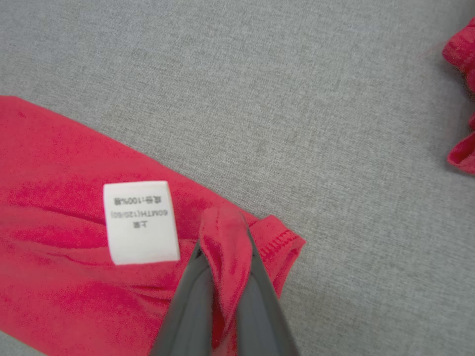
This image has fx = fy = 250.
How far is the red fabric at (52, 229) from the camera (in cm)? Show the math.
Real size ≈ 12.2 cm
Edges: (4, 331), (99, 134)
Size in the image = sqrt((99 - 4)^2 + (331 - 134)^2) = 219 px
Depth = focal length * real size / size in the image = 250 * 12.2 / 219 = 13.9 cm
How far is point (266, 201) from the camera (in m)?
0.14
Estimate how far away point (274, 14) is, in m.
0.17
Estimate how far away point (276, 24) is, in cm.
16.3
